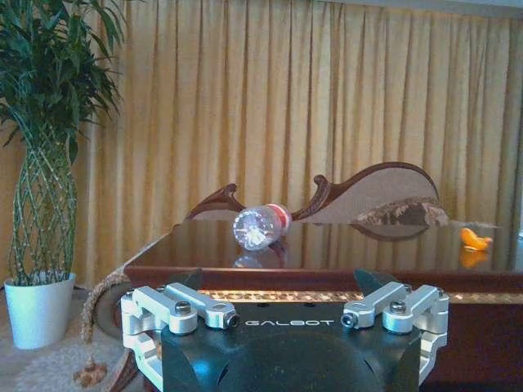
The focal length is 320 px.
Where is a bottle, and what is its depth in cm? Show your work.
Position in the image: (260, 226)
Edges: (259, 206), (266, 247)
Apparent size = sqrt((266 - 259)**2 + (247 - 206)**2) = 42 px
True size ~ 6.3 cm
Depth = focal length * true size / apparent size = 320 * 6.3 / 42 = 48.0 cm
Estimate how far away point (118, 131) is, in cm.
239.4
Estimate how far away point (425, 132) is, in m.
2.643
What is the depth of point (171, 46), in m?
2.402
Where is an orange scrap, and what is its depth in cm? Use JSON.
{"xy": [474, 238], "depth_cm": 55.1}
